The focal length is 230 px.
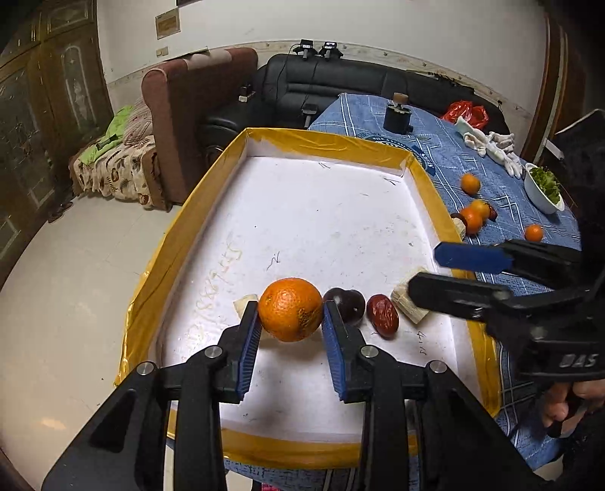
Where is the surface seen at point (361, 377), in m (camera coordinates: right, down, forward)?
(0.024, 0.044, 0.068)

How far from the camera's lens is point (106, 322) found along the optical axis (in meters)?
0.88

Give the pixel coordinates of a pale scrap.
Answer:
(244, 304)

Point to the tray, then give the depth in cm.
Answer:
(159, 261), 12.7 cm

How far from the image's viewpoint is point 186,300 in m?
0.15

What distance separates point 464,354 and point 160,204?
1638 mm

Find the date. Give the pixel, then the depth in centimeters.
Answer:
[382,315], 13.7 centimeters

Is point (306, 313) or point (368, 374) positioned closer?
point (368, 374)

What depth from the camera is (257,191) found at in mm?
243

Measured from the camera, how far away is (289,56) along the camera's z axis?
3.995 feet

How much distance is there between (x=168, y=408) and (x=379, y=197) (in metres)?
0.27

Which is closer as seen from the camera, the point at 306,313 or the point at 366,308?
the point at 306,313

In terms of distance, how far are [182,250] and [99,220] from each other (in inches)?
74.90

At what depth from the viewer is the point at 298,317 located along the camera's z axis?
10.1 centimetres

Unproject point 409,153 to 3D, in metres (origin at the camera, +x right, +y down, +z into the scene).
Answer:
(0.159, -0.127, 0.263)

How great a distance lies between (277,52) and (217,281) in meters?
1.92

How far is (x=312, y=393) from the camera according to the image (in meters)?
0.12

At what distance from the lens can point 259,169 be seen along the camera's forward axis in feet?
0.89

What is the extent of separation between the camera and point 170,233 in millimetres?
141

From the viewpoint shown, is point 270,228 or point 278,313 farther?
point 270,228
